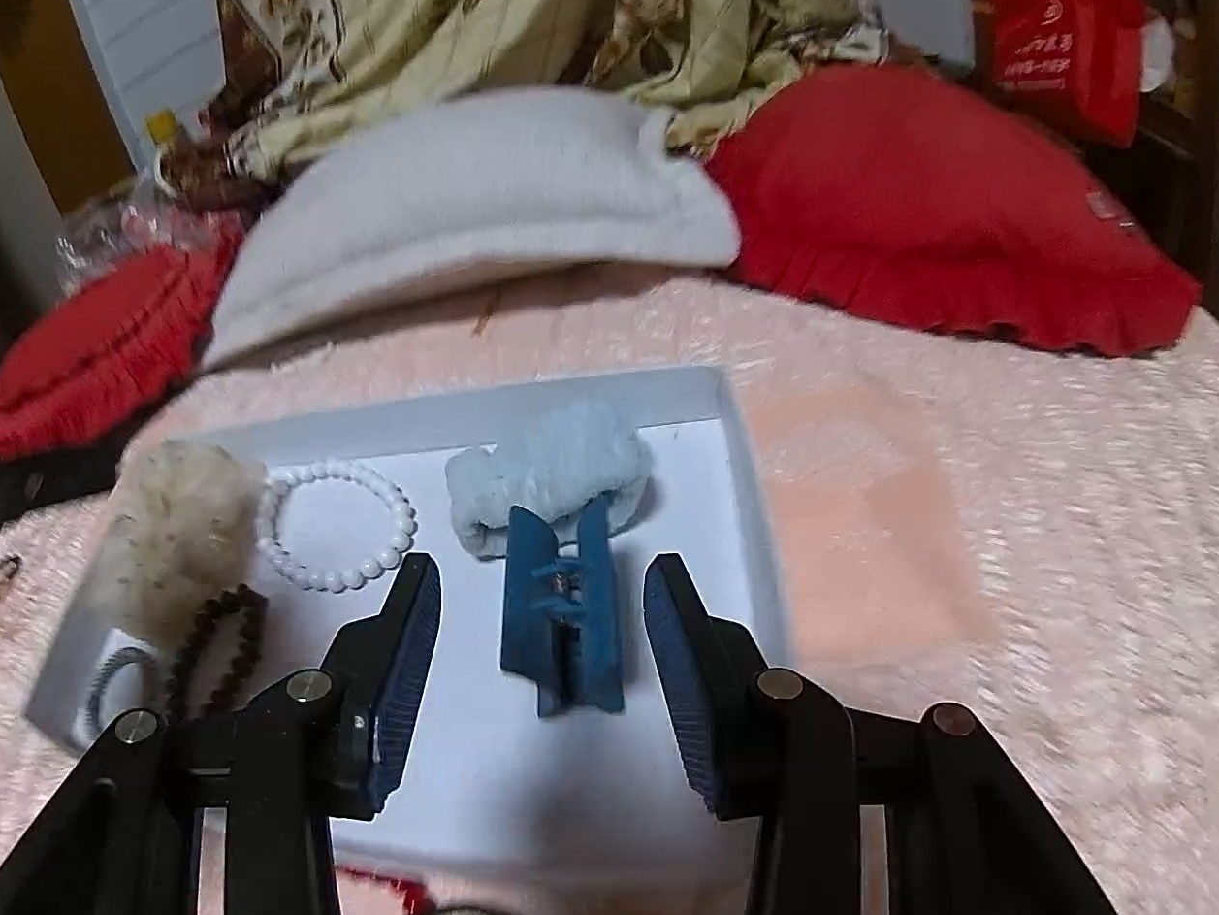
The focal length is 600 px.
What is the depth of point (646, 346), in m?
0.333
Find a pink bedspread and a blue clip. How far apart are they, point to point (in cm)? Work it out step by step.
Pink bedspread: pixel (1030, 538), depth ≈ 17.9 cm
Blue clip: pixel (561, 638), depth ≈ 18.8 cm
Gap across the image ≈ 19.7 cm
Depth gap = 18.8 − 17.9 = 0.9 cm
Straight-line distance = √(gap across the image² + depth gap²) = √(19.7² + 0.9²) = 19.7 cm
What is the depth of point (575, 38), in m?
0.725
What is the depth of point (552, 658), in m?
0.177
